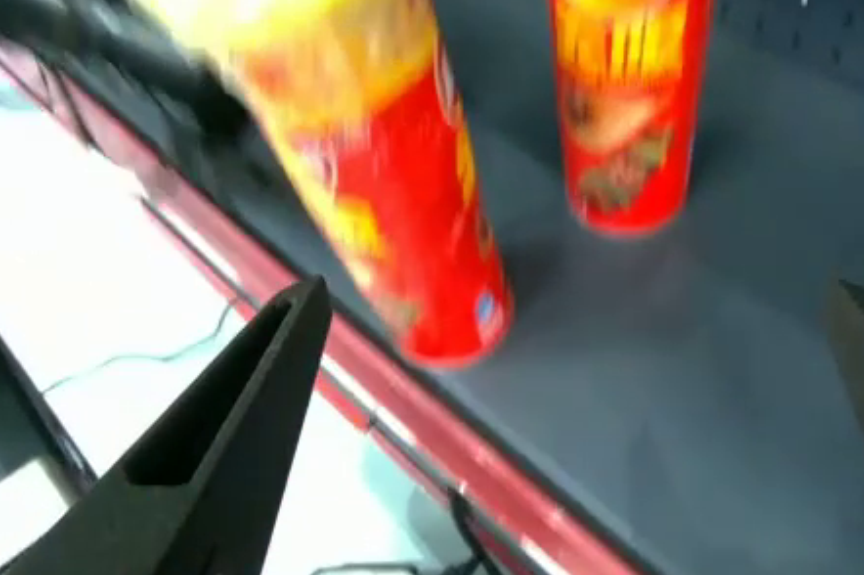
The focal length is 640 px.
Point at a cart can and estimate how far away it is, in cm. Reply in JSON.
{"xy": [632, 14], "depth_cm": 22.1}
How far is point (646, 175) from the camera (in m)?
0.293
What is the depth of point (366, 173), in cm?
18.0
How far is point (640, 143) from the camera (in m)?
0.274
